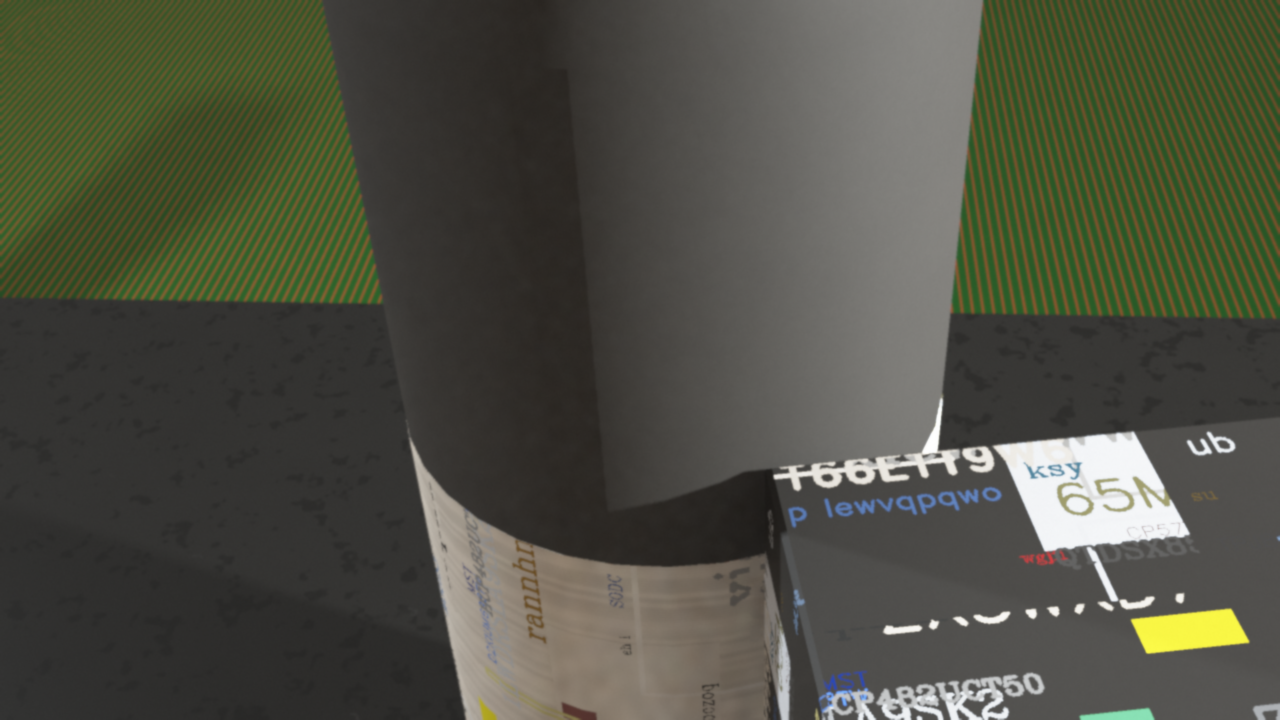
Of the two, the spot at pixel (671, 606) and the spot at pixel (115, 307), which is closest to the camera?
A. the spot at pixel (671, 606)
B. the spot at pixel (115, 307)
A.
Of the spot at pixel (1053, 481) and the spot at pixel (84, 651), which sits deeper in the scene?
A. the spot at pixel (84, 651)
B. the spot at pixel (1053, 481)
A.
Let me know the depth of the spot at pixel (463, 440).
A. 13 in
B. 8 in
B.
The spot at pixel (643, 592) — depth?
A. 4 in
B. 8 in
B.
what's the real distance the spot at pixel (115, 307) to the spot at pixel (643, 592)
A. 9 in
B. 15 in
B.
